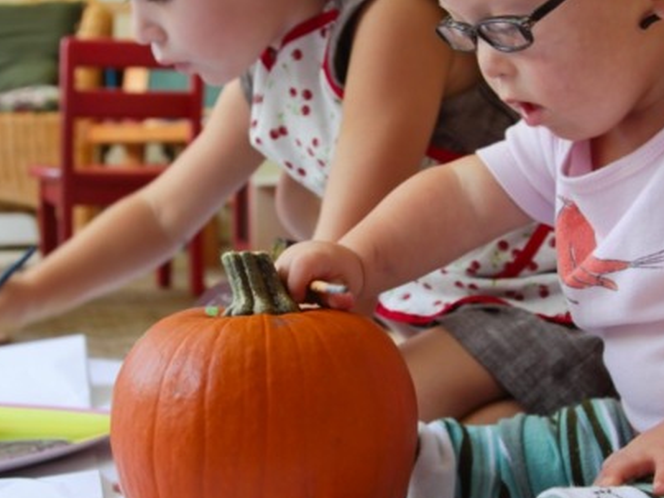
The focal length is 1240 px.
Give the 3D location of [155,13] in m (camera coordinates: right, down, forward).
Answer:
(-0.15, -0.20, 1.02)

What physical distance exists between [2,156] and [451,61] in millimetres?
2857

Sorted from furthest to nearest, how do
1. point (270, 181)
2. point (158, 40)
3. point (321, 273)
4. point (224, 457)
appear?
point (270, 181), point (158, 40), point (321, 273), point (224, 457)

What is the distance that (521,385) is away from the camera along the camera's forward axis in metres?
0.93

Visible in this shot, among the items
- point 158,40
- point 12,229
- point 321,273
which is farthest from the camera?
point 12,229

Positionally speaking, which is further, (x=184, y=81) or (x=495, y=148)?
(x=184, y=81)

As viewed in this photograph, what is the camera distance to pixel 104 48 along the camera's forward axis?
3025mm

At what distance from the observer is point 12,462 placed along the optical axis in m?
0.89

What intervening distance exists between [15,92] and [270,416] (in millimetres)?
3370

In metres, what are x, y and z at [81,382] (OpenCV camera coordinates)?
(-0.27, 0.14, 1.32)

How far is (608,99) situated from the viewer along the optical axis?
703 millimetres

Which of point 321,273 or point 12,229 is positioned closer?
point 321,273

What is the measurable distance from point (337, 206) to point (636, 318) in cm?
27

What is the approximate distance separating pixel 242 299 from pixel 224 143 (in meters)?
0.53

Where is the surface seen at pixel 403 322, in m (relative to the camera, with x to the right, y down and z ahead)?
(0.06, 0.06, 1.06)

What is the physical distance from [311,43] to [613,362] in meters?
0.44

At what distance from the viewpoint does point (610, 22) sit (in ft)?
2.24

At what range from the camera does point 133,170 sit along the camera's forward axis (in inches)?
119

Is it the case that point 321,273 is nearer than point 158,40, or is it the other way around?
point 321,273

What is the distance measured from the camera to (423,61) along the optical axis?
98cm

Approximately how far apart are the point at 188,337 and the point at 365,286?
0.61 ft

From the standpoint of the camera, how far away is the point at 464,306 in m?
0.99

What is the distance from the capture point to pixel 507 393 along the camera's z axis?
95 cm
